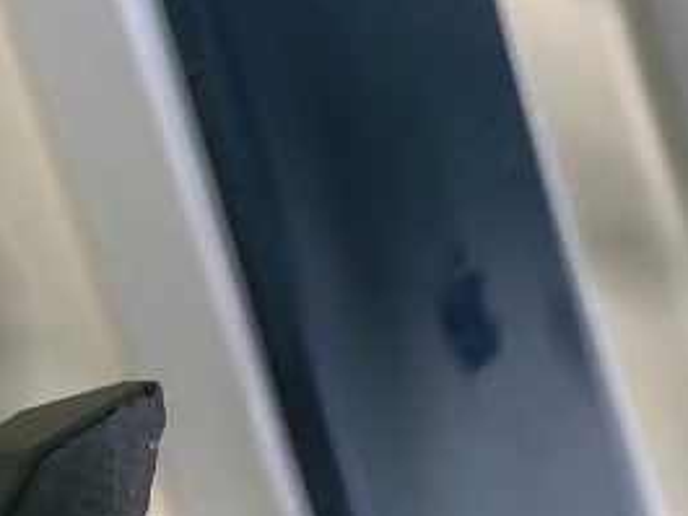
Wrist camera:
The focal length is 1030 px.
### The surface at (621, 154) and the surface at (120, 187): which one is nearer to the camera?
the surface at (120, 187)

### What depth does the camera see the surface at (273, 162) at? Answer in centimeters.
about 12.8 cm

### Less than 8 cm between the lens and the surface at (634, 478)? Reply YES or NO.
NO

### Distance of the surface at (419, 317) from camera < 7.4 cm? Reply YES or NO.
NO

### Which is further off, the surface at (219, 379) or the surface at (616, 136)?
the surface at (616, 136)

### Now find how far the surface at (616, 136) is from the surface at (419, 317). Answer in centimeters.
about 15.2 cm

